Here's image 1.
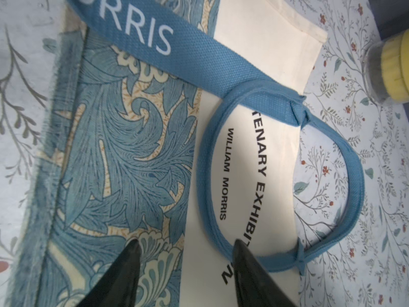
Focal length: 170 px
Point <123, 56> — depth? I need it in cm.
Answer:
~13.0 cm
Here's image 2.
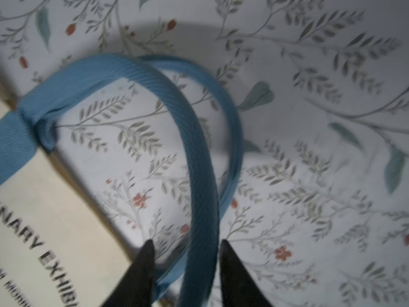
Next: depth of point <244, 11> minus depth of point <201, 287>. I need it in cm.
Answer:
~6.9 cm
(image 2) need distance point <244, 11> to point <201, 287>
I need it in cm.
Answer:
~17.4 cm
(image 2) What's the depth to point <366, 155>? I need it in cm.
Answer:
~15.8 cm
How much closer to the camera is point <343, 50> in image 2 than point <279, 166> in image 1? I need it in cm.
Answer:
7.3 cm
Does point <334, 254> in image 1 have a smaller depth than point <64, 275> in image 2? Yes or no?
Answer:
no
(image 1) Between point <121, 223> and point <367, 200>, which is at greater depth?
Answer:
point <367, 200>
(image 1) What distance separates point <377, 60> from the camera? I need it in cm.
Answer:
~33.8 cm
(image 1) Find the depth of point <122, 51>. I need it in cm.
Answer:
~12.9 cm
